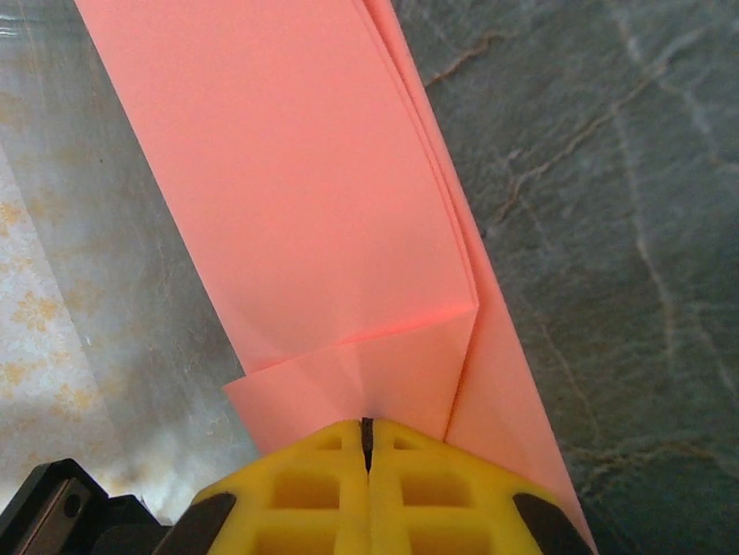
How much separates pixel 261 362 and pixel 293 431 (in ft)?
0.07

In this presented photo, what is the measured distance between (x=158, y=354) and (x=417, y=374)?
20.4 cm

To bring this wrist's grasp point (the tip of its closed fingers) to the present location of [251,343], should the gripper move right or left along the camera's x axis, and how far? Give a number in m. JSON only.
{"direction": "left", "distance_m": 0.036}

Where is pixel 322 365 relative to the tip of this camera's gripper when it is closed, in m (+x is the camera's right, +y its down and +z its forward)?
(-0.012, -0.014, 0.008)

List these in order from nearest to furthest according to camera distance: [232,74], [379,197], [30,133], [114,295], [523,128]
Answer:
[523,128] → [379,197] → [232,74] → [114,295] → [30,133]

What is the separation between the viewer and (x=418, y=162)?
6.3cm

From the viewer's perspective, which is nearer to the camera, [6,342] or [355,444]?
[355,444]

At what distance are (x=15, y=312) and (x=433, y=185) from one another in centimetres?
75.3

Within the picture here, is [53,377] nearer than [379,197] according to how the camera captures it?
No

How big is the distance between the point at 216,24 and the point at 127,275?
18.4 centimetres

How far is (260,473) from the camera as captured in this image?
70 mm

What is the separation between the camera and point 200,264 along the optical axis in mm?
141

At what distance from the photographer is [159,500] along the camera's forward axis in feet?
1.53

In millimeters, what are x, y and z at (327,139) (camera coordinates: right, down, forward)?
(-8, -23, 76)

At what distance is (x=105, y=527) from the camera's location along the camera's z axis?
13.8 cm

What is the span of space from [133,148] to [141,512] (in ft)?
0.41

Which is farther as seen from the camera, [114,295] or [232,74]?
[114,295]

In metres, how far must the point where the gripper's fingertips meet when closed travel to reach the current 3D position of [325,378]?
0.02

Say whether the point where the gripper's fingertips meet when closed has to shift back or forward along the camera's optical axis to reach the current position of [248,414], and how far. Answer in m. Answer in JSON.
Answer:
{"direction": "forward", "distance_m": 0.053}

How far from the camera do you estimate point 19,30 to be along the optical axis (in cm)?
25.1

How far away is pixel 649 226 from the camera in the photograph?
4.4 centimetres

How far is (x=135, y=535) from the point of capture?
110mm

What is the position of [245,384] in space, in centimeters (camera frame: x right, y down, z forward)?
(-4.0, 3.4, 14.0)

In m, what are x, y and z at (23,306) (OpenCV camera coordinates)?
(-0.489, 0.046, 0.624)

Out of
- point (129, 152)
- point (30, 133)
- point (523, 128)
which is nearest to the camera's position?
point (523, 128)

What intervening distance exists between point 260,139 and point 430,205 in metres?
0.05

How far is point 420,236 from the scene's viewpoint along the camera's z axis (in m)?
0.07
